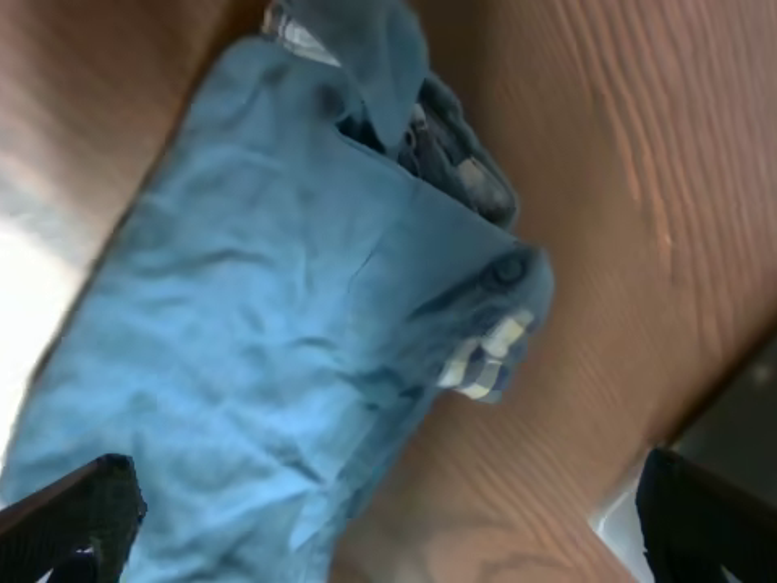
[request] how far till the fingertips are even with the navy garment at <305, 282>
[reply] Estimated 94mm.
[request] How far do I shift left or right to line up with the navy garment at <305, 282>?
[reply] Looks like 24mm to the left.
